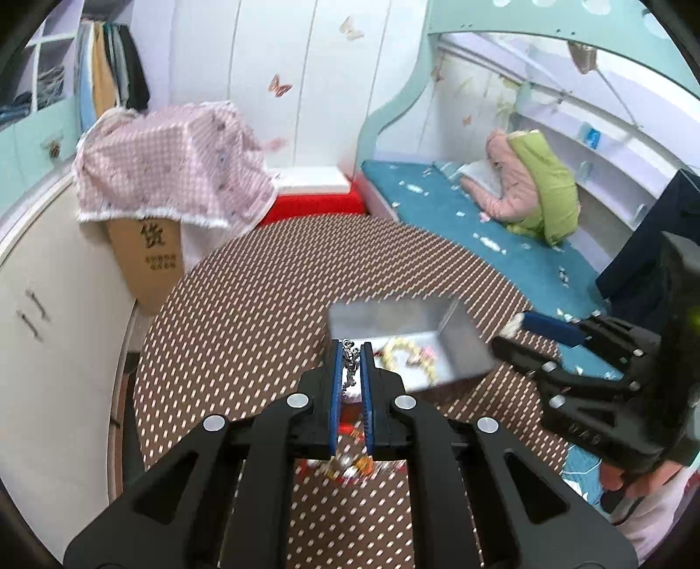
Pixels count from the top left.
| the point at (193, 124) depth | 0.623 meters |
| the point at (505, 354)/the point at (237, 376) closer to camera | the point at (505, 354) |
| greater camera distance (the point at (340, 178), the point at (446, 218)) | the point at (340, 178) |
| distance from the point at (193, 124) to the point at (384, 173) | 1.053 meters |
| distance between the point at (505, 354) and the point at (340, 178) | 1.390 meters |
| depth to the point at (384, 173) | 1.418 meters |
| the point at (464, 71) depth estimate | 1.191 meters |
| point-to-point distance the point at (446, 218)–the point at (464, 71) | 1.084 meters |
